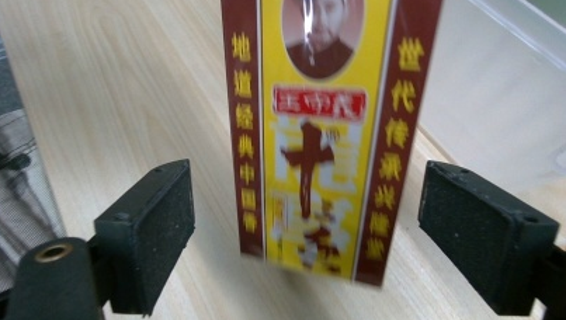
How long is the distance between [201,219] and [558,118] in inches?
6.65

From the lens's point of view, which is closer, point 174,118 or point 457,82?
point 457,82

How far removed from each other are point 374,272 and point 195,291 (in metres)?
0.094

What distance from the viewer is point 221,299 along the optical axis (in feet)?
0.509

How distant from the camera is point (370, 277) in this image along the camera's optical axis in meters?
0.112

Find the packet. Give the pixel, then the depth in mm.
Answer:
(320,131), 97 mm

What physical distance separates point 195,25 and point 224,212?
0.152m

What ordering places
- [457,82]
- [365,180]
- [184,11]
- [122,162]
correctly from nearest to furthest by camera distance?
[365,180], [457,82], [122,162], [184,11]

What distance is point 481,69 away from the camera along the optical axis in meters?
0.135

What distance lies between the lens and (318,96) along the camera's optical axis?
9.3 centimetres

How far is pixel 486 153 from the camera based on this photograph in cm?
16.3

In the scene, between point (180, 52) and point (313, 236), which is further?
point (180, 52)

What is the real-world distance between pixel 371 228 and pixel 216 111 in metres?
0.135

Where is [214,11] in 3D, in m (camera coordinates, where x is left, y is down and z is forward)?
(0.055, -0.119, 0.243)

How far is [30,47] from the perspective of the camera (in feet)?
0.725

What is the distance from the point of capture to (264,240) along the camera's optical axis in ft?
0.389

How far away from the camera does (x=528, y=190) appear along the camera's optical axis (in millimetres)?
186

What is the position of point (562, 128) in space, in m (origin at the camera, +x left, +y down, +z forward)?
(-0.109, -0.012, 0.119)
